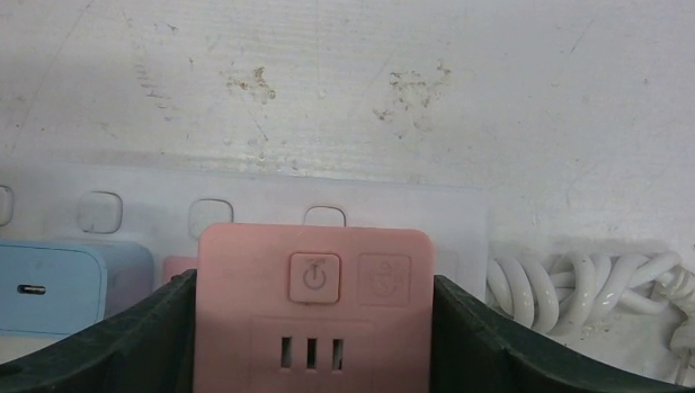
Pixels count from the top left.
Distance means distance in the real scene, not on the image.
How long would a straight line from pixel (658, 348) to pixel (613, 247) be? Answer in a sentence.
The real-world distance between pixel (658, 348) and pixel (613, 247) is approximately 0.047 m.

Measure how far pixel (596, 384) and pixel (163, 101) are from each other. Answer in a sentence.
Measured point to point, pixel (596, 384) and pixel (163, 101) are 0.197 m apart.

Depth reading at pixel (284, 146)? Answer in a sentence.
The estimated depth of pixel (284, 146) from the camera is 0.212 m.

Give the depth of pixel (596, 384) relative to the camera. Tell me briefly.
The depth of pixel (596, 384) is 0.065 m.

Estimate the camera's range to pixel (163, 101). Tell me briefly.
Along the camera's viewing axis, pixel (163, 101) is 0.212 m out.

